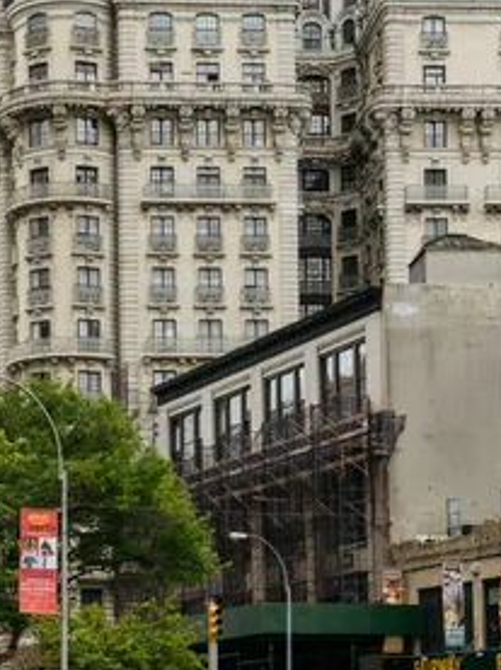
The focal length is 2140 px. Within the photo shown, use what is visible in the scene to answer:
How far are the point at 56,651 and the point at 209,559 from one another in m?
12.4

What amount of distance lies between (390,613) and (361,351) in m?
10.5

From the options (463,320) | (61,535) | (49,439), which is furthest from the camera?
(463,320)

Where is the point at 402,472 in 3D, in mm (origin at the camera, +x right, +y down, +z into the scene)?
(5494, 4976, 77542)

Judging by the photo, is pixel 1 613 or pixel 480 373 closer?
pixel 1 613

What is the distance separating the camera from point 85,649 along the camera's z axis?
59357 mm

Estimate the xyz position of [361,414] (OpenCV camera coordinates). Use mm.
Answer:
(4089, 2936, 78943)

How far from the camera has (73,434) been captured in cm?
6646

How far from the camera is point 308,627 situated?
74.6 metres

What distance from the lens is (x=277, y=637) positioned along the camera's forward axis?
7766 centimetres

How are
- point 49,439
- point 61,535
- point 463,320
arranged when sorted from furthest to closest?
1. point 463,320
2. point 49,439
3. point 61,535

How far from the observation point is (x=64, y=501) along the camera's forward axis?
166ft

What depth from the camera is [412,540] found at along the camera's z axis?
7654cm

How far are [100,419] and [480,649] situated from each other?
14329 mm

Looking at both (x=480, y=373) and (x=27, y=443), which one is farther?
(x=480, y=373)

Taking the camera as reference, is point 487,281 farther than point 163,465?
Yes

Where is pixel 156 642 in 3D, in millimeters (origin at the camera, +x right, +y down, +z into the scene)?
(-2733, 8891, 61941)

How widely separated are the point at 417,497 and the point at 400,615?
4803 mm

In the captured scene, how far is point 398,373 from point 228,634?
1134 centimetres

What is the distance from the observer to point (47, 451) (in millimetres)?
66002

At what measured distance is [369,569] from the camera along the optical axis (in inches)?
3086

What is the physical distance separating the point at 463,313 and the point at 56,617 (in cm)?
2368

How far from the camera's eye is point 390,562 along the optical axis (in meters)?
77.2
